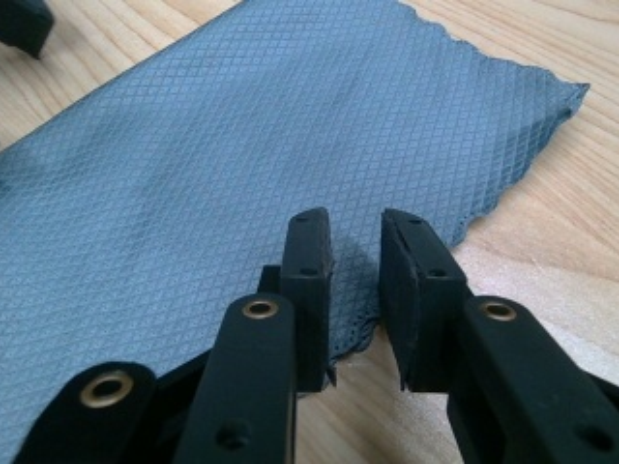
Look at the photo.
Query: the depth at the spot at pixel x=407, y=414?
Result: Seen from the camera, the spot at pixel x=407, y=414 lies at a depth of 97 millimetres.
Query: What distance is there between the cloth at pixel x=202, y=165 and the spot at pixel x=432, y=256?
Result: A string stretched from the cloth at pixel x=202, y=165 to the spot at pixel x=432, y=256 would measure 84 millimetres.
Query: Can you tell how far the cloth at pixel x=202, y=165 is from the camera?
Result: From the lens, the cloth at pixel x=202, y=165 is about 133 millimetres away.
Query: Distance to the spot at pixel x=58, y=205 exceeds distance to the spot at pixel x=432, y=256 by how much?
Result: Seen from the camera, the spot at pixel x=58, y=205 lies further off than the spot at pixel x=432, y=256 by about 52 millimetres.
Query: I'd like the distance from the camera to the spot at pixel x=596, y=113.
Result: The z-distance from the camera to the spot at pixel x=596, y=113 is 136 millimetres.
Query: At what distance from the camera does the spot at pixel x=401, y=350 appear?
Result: The estimated depth of the spot at pixel x=401, y=350 from the camera is 79 millimetres.
